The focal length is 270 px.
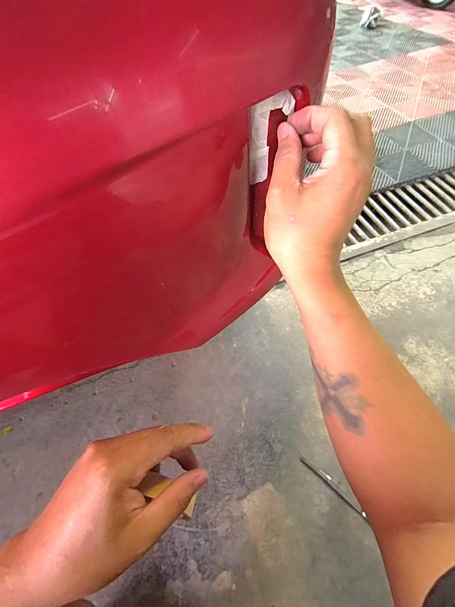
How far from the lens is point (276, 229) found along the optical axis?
0.763ft

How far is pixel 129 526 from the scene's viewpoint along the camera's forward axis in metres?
0.20

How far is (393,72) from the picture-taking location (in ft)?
6.07

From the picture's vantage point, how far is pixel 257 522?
1.863ft

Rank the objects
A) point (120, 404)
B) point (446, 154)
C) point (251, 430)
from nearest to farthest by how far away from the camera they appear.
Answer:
point (251, 430)
point (120, 404)
point (446, 154)

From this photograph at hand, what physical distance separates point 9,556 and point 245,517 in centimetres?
50.4

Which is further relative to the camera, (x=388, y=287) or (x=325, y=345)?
(x=388, y=287)

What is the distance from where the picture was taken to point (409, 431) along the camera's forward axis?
216 millimetres

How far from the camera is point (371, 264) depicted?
950 millimetres

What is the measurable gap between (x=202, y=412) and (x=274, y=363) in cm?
23.0

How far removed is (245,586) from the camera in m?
0.52

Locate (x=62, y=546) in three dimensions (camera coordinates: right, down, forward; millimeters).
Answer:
(-111, 164, 184)

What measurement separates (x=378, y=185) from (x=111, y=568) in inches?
55.72

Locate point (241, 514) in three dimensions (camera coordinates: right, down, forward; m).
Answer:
(0.029, 0.447, 0.577)

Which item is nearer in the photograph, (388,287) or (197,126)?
(197,126)

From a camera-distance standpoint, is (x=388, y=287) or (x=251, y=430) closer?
(x=251, y=430)

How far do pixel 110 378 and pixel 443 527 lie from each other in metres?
0.77

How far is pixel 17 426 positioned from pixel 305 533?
759 millimetres

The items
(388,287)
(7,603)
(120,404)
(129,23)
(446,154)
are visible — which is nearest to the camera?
(129,23)

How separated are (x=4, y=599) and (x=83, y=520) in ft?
0.21

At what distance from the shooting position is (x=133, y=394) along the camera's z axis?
75.0 centimetres

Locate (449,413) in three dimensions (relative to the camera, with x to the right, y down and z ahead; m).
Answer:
(0.534, 0.265, 0.654)

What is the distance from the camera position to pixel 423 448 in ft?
0.70
